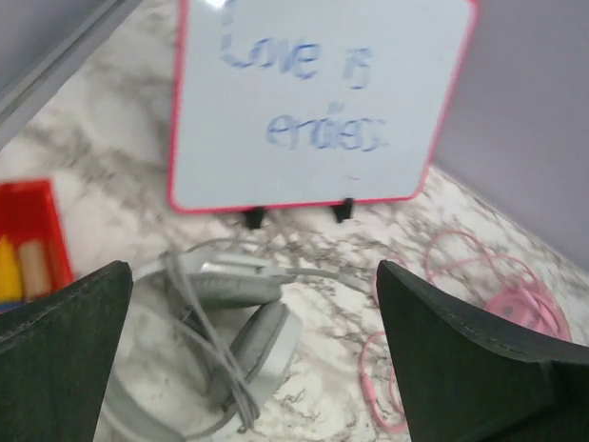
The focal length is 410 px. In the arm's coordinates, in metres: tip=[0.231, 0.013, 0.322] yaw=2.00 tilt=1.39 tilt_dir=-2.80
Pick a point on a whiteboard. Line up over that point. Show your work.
Whiteboard: at (318, 65)
Going straight down, the gripper lands at: (114, 376)
Error right in the picture: about 0.146 m
Error up in the picture: about 0.334 m
Picture right, in the arm's axes = (cos(yaw), sin(yaw)) = (cos(2.00), sin(2.00)) = (-0.416, 0.909)
Picture up, in the arm's axes = (-sin(yaw), cos(yaw)) = (-0.909, -0.416)
Move = error right * picture right + error up * picture up = 0.146 * (-0.416, 0.909) + 0.334 * (-0.909, -0.416) = (-0.364, -0.006) m
Goal = tip + move = (0.231, 0.013) + (-0.364, -0.006) = (-0.133, 0.007) m
Length of the move = sqrt((-0.364)^2 + (-0.006)^2) = 0.364 m
Lined up already (within 0.02 m)? 0.364 >= 0.02, so no
